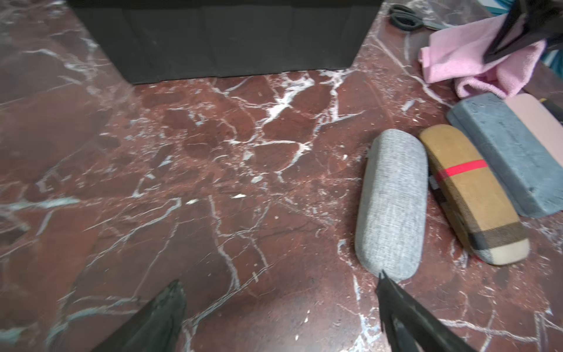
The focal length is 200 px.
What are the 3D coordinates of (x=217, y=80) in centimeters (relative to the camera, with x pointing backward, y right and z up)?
(-28.4, -9.2, 12.7)

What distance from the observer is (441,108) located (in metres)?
0.314

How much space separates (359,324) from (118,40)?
367mm

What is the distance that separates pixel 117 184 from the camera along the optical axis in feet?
0.699

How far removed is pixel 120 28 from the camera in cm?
20.2

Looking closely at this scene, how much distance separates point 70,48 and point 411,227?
0.483 metres

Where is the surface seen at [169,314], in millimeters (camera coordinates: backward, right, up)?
(-82, -47, -55)

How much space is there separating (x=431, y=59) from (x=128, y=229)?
48.4cm

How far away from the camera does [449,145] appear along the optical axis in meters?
0.240

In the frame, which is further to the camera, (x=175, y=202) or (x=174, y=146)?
(x=174, y=146)

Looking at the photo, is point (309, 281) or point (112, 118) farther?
point (112, 118)

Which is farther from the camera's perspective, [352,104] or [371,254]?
[352,104]

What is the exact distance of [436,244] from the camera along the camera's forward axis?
228mm

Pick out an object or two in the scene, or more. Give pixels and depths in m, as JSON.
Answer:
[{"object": "grey eyeglass case", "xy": [393, 201], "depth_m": 0.199}]

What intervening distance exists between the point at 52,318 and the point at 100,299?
35mm

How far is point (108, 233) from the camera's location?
194 mm

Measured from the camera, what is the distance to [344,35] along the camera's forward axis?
0.871 feet

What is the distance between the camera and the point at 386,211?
19.6 cm
